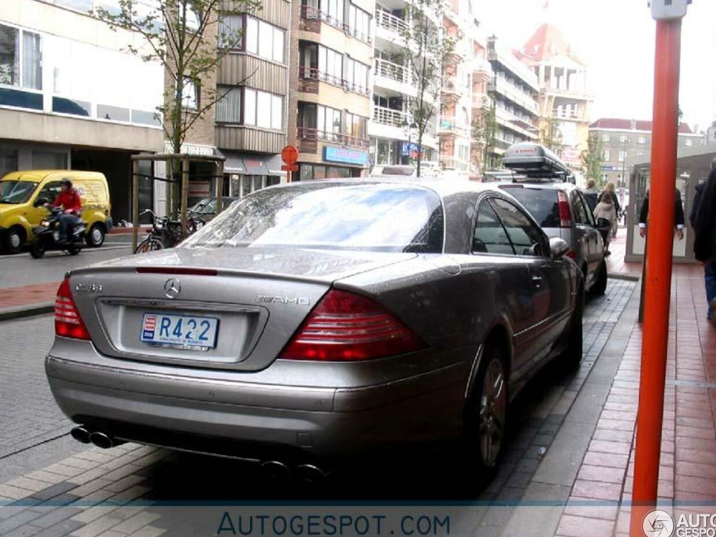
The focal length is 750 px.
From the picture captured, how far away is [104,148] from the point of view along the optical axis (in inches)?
1101

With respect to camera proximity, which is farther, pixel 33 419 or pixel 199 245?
pixel 33 419

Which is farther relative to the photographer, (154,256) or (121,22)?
(121,22)

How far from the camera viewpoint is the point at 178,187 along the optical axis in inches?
617

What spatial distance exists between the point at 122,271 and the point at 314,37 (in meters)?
38.9

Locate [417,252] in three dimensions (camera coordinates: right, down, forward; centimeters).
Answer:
(30, -8, 379)

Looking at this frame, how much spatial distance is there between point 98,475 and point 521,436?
8.36 ft

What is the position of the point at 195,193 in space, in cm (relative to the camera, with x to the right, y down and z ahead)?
(-665, -307, 3087)

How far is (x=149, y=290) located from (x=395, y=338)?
3.60 ft

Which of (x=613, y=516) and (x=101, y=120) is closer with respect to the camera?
(x=613, y=516)

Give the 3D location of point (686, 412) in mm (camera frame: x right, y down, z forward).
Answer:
(2254, 992, 5175)

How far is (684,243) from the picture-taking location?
17.6 metres

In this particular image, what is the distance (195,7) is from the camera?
49.2 feet

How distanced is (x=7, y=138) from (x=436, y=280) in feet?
76.9

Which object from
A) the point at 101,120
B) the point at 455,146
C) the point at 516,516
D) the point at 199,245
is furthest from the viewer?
the point at 455,146

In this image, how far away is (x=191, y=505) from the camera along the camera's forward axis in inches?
143

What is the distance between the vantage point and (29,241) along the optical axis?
17830 mm

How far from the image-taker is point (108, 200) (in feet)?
68.4

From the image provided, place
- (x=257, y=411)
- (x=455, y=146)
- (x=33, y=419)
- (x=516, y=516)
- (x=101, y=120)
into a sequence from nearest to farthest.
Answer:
(x=257, y=411)
(x=516, y=516)
(x=33, y=419)
(x=101, y=120)
(x=455, y=146)

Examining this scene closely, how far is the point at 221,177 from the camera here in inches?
507

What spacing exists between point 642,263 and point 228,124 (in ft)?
74.1

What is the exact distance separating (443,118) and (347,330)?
66.4m

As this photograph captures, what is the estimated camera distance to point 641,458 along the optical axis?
2628 mm
